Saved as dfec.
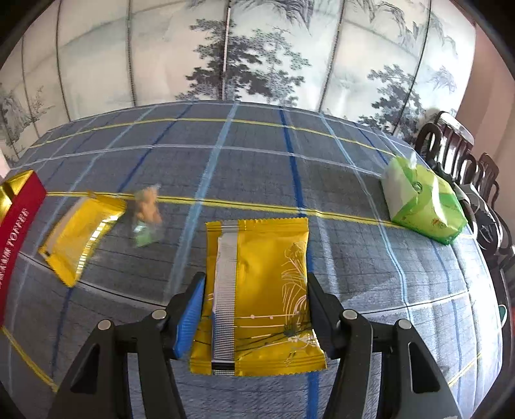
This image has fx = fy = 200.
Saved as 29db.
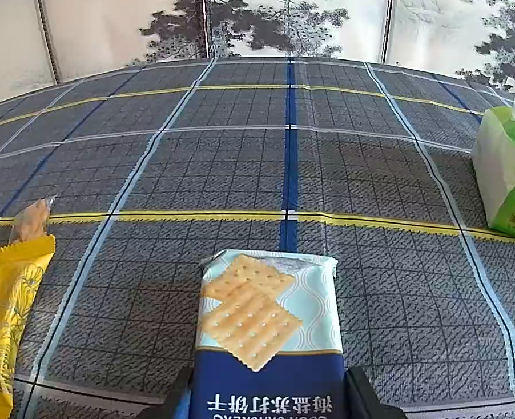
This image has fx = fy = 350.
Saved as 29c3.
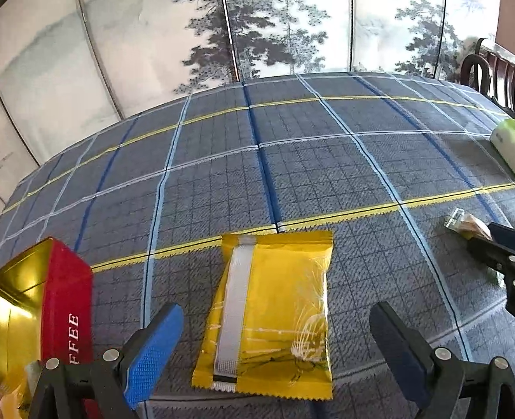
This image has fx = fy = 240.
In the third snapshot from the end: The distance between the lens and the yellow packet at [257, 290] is 10.1 centimeters.
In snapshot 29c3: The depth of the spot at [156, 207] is 21.0 centimeters.
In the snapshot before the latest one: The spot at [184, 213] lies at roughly 19.4 centimeters from the camera.
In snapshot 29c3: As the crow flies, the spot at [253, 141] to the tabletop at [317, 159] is 7.5 centimeters.
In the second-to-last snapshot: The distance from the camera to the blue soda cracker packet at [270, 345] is 10.9 centimeters.
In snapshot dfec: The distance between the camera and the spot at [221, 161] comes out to 24.0 centimeters.
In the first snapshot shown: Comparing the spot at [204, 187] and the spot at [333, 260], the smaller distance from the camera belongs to the spot at [333, 260].
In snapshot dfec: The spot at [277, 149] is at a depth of 27.3 centimeters.
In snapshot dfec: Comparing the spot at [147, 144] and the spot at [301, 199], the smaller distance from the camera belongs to the spot at [301, 199].
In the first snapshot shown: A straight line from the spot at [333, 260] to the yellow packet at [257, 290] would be 9.4 centimeters long.
